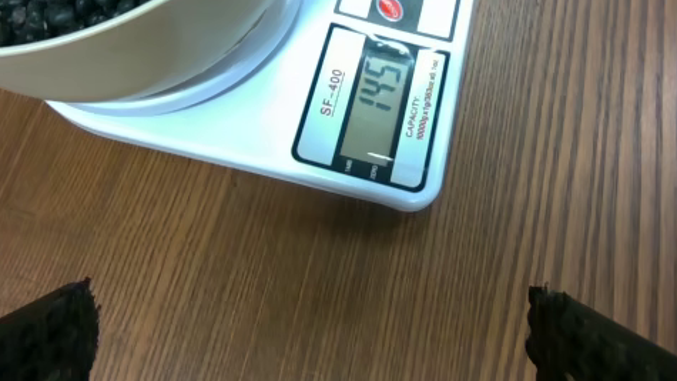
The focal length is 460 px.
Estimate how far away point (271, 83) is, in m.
0.20
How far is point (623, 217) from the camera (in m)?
0.19
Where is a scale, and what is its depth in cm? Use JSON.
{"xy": [319, 109], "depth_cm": 19.8}
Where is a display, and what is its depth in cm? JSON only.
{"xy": [376, 96], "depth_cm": 20.1}
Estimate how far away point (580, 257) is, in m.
0.19
